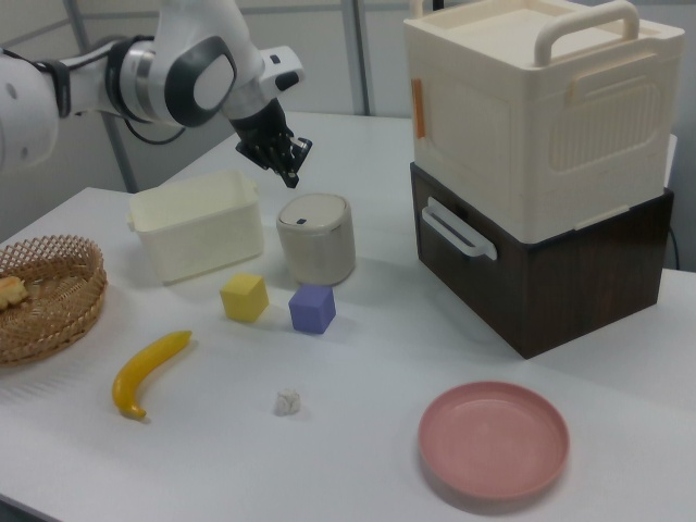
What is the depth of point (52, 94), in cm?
62.0
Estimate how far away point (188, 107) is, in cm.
77.0
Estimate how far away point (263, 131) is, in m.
0.924
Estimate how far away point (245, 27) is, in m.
0.831
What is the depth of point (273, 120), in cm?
92.3
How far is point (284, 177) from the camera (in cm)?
103.6
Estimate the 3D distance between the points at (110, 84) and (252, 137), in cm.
20.7
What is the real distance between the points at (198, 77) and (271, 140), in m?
0.217
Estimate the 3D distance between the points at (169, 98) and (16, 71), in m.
0.190
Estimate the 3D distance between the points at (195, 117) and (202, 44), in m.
0.086
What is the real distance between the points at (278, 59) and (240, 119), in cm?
9.6
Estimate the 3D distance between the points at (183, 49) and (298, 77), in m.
0.181
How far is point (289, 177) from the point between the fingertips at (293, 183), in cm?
2.5
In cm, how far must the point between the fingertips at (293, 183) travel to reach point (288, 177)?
2.8
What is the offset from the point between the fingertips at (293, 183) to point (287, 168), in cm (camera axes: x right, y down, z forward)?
-0.4, -1.8, -4.9
